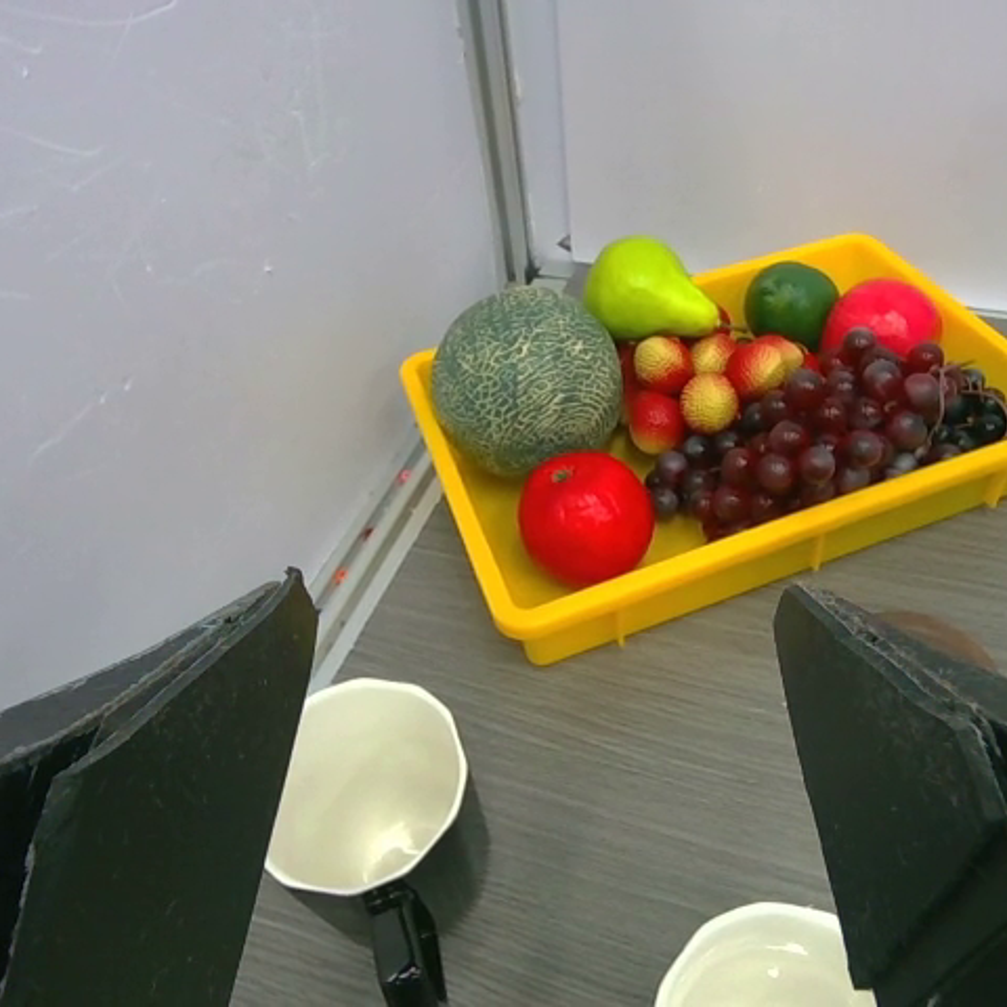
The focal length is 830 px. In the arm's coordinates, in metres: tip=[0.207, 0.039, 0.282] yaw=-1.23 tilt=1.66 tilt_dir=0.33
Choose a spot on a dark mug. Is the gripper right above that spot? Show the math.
Dark mug: pixel (378, 777)
Where the gripper would land: (606, 1003)
Offset right in the picture: about -0.095 m
Offset up in the picture: about 0.079 m
Picture right, in the arm's axes = (cos(yaw), sin(yaw)) = (cos(-1.23), sin(-1.23)) = (0.334, -0.942)
Picture up, in the arm's axes = (-sin(yaw), cos(yaw)) = (0.942, 0.334)
Move = offset right * picture right + offset up * picture up = -0.095 * (0.334, -0.942) + 0.079 * (0.942, 0.334) = (0.043, 0.116) m
Goal = tip + move = (0.207, 0.039) + (0.043, 0.116) = (0.250, 0.155) m
Length of the move = sqrt(0.043^2 + 0.116^2) = 0.124 m
Lined up (within 0.02 m)? 0.124 >= 0.02, so no
